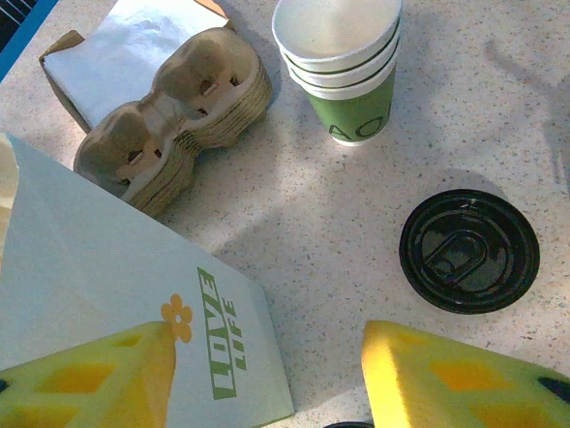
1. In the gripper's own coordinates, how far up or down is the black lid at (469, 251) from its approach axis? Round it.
9 cm down
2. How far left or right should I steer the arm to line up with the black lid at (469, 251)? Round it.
15 cm right
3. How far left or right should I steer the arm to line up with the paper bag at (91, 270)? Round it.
7 cm left
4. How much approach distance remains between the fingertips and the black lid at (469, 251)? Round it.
About 17 cm
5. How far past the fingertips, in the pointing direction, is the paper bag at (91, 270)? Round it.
About 5 cm
